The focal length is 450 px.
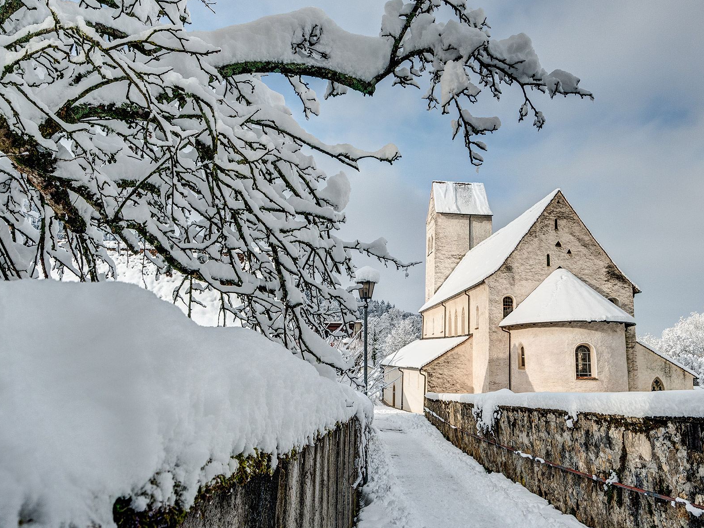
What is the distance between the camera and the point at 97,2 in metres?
3.06

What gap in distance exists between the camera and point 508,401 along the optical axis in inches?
362

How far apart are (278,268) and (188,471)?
84.7 inches

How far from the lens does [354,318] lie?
410cm

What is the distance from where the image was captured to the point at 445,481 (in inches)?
357

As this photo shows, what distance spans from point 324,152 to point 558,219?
23.0m

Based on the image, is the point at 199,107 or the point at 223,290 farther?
the point at 223,290

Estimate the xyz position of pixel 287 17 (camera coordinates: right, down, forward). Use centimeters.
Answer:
(-46, -178, 332)

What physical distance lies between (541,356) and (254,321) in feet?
60.4

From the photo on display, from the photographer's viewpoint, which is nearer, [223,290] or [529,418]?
[223,290]

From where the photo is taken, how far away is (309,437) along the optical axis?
1856mm

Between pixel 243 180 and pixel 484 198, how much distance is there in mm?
36342

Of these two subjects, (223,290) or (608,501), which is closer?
(223,290)

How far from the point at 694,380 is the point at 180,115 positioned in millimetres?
30278

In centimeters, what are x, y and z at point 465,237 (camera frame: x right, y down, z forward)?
(913, -213, 3585)

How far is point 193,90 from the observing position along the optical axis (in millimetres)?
2278

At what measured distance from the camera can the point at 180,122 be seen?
3139 mm

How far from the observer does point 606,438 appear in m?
5.96

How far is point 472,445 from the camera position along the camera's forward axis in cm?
1200

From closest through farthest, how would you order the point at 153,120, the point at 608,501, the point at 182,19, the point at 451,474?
the point at 153,120 → the point at 182,19 → the point at 608,501 → the point at 451,474

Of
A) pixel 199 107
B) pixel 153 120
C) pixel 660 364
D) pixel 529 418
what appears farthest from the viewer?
pixel 660 364

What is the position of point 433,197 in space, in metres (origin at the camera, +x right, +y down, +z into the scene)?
(6.78, -5.48, 37.08)

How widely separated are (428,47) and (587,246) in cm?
2318
